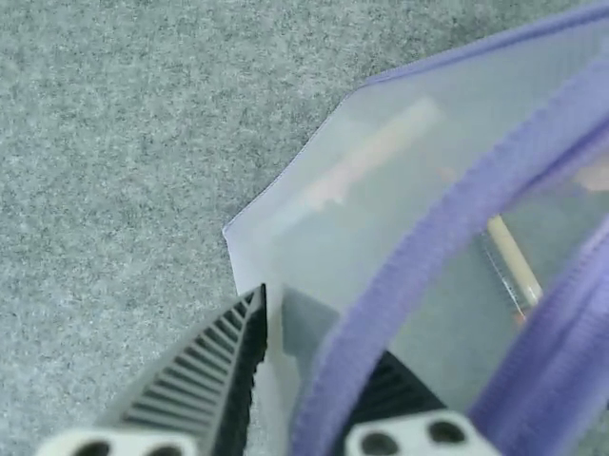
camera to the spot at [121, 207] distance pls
11.0 inches
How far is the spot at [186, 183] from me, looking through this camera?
10.9 inches
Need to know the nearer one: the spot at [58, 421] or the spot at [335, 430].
the spot at [335, 430]
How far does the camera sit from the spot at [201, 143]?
10.9 inches
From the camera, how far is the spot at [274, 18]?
10.9 inches
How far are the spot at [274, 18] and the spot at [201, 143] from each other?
3.7 inches
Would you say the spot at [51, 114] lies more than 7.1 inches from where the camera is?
yes
